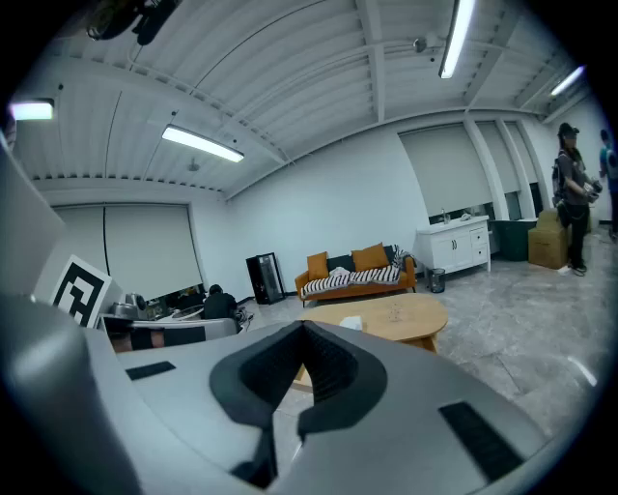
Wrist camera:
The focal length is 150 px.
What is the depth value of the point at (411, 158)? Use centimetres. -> approximately 196 cm
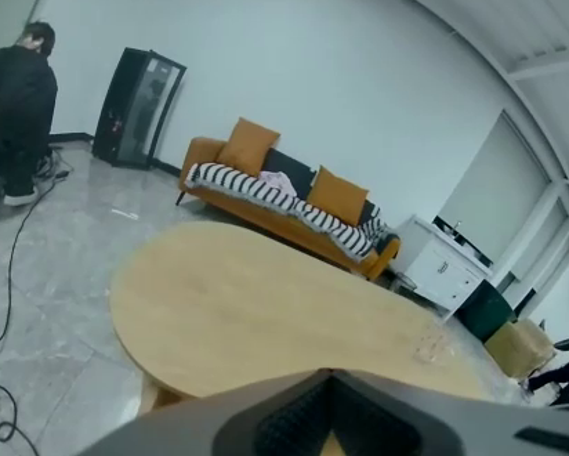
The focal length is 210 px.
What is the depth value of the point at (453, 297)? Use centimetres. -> approximately 169 cm
